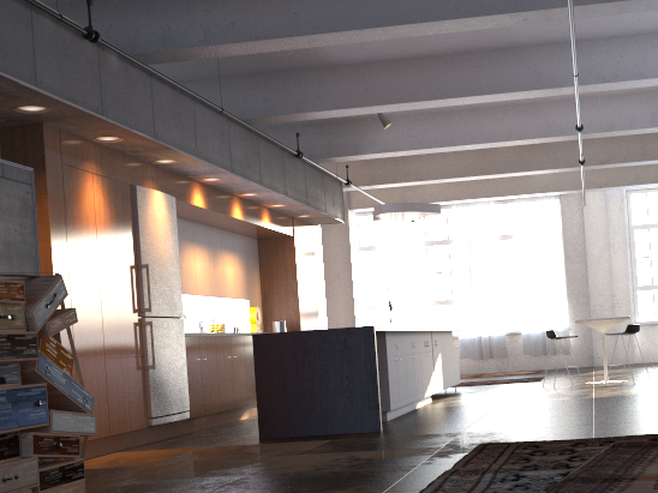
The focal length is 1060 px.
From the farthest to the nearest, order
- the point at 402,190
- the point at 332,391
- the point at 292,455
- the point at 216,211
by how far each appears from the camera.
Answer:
the point at 402,190
the point at 216,211
the point at 332,391
the point at 292,455

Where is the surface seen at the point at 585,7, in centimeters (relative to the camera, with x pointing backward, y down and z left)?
(-886, -199, -213)

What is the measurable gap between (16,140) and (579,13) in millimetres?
4715

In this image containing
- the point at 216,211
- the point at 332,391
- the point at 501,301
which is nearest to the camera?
the point at 332,391

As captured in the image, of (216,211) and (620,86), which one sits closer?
(620,86)

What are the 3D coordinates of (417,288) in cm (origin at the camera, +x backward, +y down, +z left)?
(-2335, 92, -194)

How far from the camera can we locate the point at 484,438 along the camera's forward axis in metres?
8.08

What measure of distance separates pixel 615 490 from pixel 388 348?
19.9 ft

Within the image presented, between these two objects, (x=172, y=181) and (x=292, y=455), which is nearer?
(x=292, y=455)

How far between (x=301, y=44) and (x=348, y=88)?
2.64 m

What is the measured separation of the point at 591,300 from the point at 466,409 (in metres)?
11.5

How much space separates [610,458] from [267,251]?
1012 cm

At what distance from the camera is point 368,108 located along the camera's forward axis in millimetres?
12252

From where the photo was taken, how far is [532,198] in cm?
2293

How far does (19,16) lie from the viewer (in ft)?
25.1

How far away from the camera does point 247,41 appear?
31.1 ft

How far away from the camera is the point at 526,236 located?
22.9 m

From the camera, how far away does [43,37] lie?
7.95 metres

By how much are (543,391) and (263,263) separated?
4.49 meters

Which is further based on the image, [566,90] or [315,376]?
[566,90]

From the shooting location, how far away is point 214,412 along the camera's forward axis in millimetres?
11817

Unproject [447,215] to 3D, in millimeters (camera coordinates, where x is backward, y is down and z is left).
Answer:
(-23455, -691, -2606)

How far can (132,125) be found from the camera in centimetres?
927
